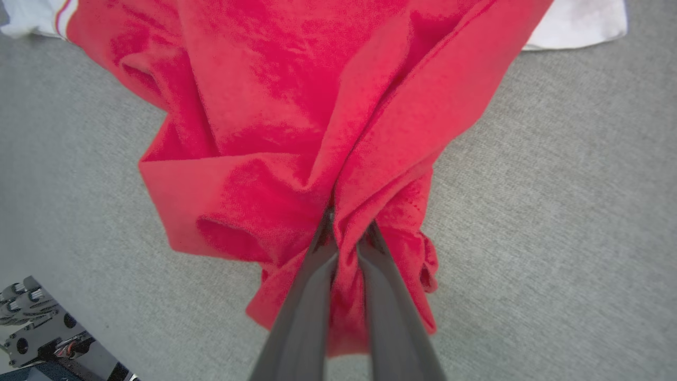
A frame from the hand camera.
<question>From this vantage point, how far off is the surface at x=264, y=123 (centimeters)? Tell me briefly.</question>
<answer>Estimated at 12.4 centimeters.</answer>
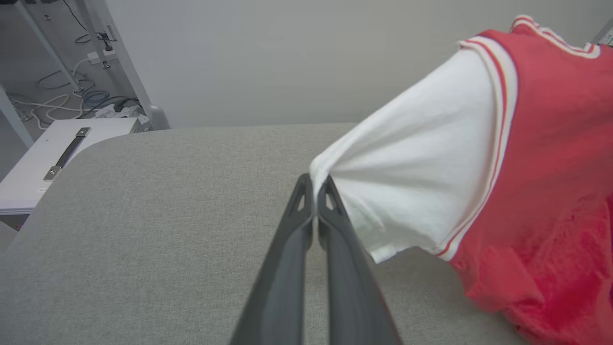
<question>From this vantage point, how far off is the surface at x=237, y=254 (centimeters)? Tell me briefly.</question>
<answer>Estimated at 27.7 centimeters.</answer>
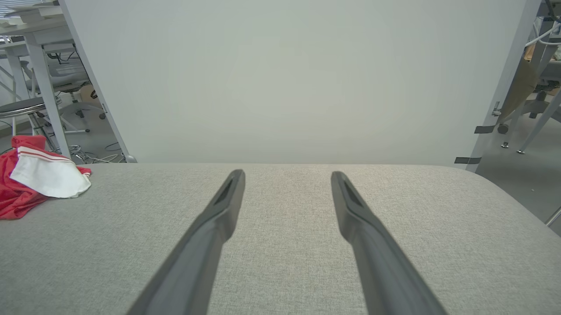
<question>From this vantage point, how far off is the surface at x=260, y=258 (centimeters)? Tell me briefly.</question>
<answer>Estimated at 26.2 centimeters.</answer>
